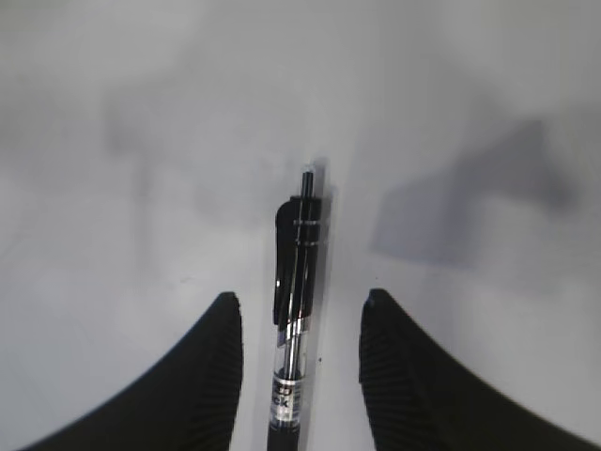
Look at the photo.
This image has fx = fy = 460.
A string stretched from the spot at pixel column 288, row 284 to the spot at pixel column 184, row 316 would measure 5.0cm.
distance from the spot at pixel column 542, row 23 to the spot at pixel column 150, row 84 is roughly 13.9cm
Relative to the camera, the spot at pixel column 248, row 241 sits at a depth of 17.5cm.
The segment joining the spot at pixel column 53, row 23 and the spot at pixel column 187, row 132 has a length of 7.2cm.
The camera sees the spot at pixel column 53, row 23 at a depth of 18.5cm.
When the spot at pixel column 542, row 23 and the spot at pixel column 150, row 84 are compared by camera distance, the farther is the spot at pixel column 150, row 84.
The depth of the spot at pixel column 288, row 284 is 16.4cm.
